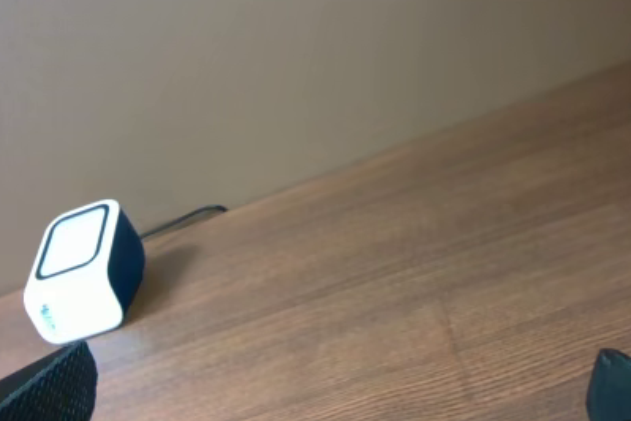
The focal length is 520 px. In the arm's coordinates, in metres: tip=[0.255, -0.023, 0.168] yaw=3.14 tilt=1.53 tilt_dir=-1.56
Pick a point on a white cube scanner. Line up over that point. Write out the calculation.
White cube scanner: at (84, 280)
Where the gripper would land: below the picture
Gap right in the picture ≈ -0.293 m
Gap up in the picture ≈ 0.308 m
Picture right, in the arm's axes = (cos(yaw), sin(yaw)) = (cos(3.14), sin(3.14)) = (-1.000, 0.002)
Picture up, in the arm's axes = (-sin(yaw), cos(yaw)) = (-0.002, -1.000)
Move = gap right · picture right + gap up · picture up = -0.293 · (-1.000, 0.002) + 0.308 · (-0.002, -1.000) = (0.292, -0.309) m
Target = tip + move = (0.255, -0.023) + (0.292, -0.309) = (0.547, -0.332) m
Length of the move = √(0.292² + (-0.309)²) = 0.425 m
Lined up before the move (within 0.02 m)? 0.425 ≥ 0.02, so no
